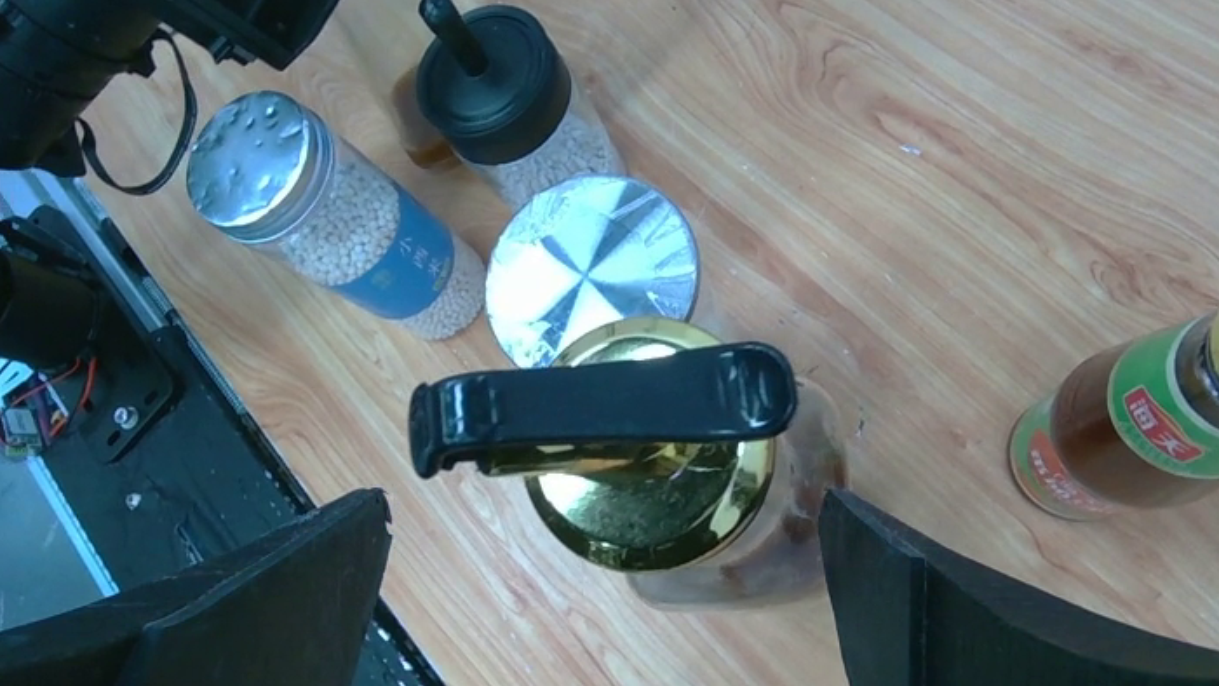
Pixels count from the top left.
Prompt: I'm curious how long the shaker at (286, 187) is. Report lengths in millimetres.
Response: I'd put the shaker at (286, 187) at 154 mm.

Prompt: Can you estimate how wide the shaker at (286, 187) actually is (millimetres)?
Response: I'd estimate 55 mm.

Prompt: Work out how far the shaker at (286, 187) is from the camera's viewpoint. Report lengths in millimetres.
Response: Somewhere near 274 mm.

